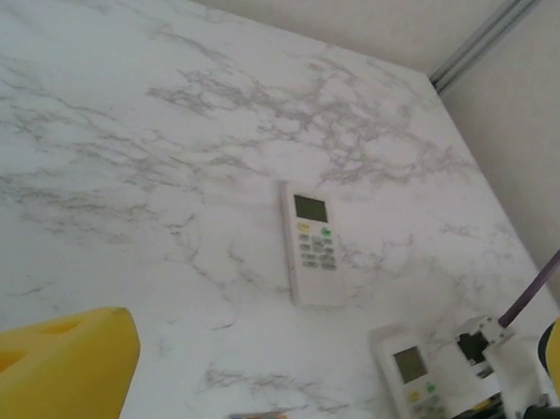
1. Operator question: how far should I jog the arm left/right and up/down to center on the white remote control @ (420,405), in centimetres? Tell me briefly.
Just 7.1 centimeters right and 28.3 centimeters down.
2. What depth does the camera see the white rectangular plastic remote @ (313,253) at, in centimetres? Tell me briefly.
Somewhere near 39.9 centimeters.
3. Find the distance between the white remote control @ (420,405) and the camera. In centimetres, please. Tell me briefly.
Close to 38.8 centimeters.
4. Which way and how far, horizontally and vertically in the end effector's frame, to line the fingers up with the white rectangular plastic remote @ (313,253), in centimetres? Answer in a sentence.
The in-plane displacement from the gripper axis to the white rectangular plastic remote @ (313,253) amounts to 3.0 centimeters left and 16.5 centimeters down.
